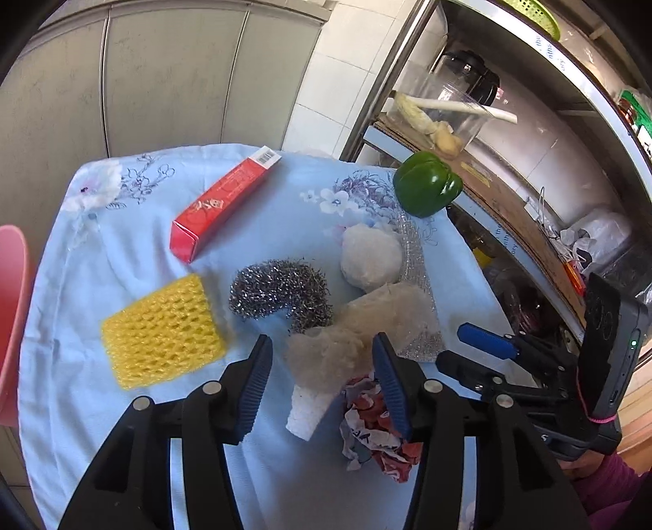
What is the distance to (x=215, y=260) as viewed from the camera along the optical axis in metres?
0.186

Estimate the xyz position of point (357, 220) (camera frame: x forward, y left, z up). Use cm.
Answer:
(27.4, -3.6, 6.3)

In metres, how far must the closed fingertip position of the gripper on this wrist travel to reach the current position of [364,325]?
0.023

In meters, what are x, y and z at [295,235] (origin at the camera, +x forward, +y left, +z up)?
(0.230, 0.027, 0.038)

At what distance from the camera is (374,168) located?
0.336 m

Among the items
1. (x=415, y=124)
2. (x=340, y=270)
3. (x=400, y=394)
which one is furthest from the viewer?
(x=415, y=124)

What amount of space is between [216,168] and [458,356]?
0.286 m

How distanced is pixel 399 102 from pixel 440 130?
11.1cm

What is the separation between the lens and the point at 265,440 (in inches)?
4.99

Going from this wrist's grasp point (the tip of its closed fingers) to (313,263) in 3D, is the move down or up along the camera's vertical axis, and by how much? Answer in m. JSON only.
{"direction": "up", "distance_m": 0.047}

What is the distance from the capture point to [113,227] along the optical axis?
16.2 cm

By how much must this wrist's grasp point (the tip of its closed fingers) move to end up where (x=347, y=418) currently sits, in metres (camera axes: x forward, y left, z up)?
(-0.008, -0.013, -0.043)

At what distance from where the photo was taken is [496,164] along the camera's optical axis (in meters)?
0.619

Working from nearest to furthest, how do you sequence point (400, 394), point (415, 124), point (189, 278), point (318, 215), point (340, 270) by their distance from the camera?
point (400, 394)
point (189, 278)
point (340, 270)
point (318, 215)
point (415, 124)

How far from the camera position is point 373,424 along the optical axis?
0.395 ft

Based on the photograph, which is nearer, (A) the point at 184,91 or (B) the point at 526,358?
(B) the point at 526,358

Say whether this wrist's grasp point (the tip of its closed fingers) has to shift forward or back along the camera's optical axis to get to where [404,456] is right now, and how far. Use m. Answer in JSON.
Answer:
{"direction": "back", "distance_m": 0.022}

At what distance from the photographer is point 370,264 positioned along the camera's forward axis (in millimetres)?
186

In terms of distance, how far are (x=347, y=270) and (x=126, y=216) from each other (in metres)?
0.209

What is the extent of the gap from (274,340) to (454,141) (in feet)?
1.817

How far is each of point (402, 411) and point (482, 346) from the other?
15.9 cm

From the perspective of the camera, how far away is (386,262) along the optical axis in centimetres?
18.5

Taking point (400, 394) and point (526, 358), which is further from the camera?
point (526, 358)

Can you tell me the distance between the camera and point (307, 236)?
9.26 inches

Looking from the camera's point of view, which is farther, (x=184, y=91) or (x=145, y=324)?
(x=184, y=91)

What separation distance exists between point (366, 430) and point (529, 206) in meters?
0.764

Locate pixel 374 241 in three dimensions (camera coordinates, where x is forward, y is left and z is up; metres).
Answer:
(0.189, -0.038, 0.027)
